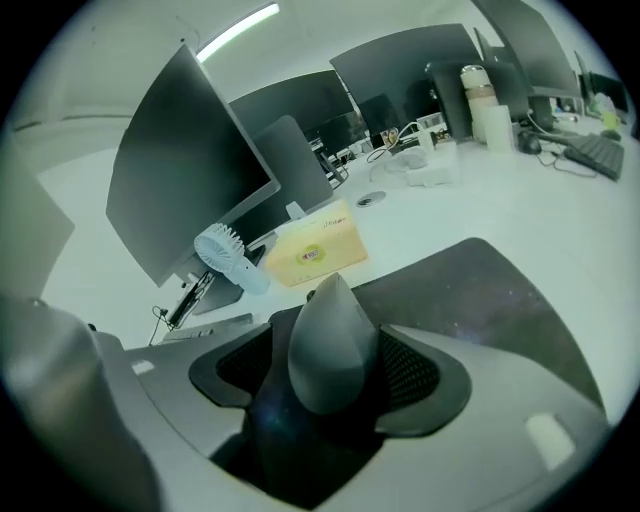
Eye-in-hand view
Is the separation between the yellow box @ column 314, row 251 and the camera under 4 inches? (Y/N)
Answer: N
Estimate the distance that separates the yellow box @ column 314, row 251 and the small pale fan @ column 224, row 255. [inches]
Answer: 4.9 inches
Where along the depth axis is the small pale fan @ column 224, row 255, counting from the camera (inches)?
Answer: 7.3 inches
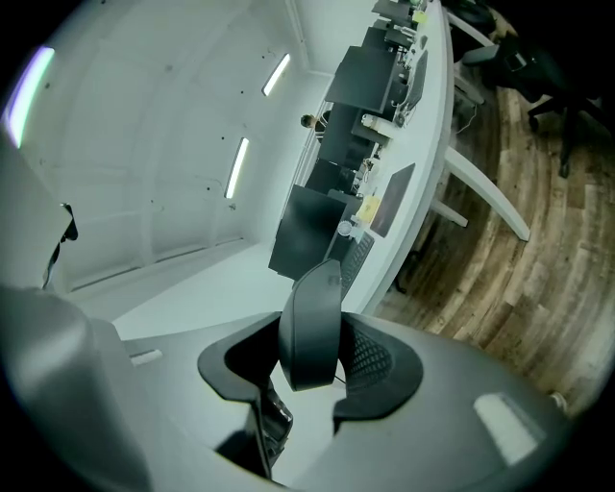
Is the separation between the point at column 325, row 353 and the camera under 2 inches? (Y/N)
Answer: N
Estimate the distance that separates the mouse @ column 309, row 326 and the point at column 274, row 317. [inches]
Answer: 0.9 inches
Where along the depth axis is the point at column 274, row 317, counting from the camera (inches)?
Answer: 3.2 inches
